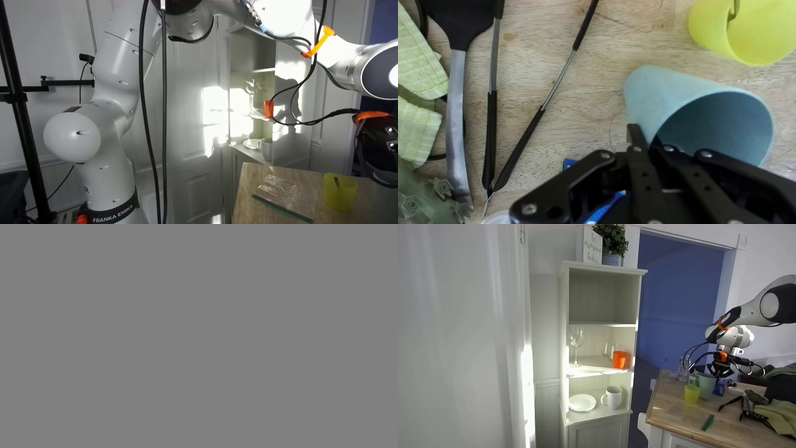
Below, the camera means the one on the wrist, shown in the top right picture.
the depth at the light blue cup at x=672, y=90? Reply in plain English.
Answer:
The light blue cup at x=672, y=90 is at a depth of 15.5 cm.
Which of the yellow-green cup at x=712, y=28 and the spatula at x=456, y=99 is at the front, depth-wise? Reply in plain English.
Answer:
Between the yellow-green cup at x=712, y=28 and the spatula at x=456, y=99, the one that comes first in depth is the yellow-green cup.
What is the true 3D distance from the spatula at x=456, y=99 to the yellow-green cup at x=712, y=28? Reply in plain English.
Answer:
Taking depth into account, the spatula at x=456, y=99 and the yellow-green cup at x=712, y=28 are 25.4 cm apart.
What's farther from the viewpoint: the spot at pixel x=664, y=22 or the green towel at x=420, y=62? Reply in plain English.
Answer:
For the spot at pixel x=664, y=22 versus the green towel at x=420, y=62, the deeper object is the spot at pixel x=664, y=22.
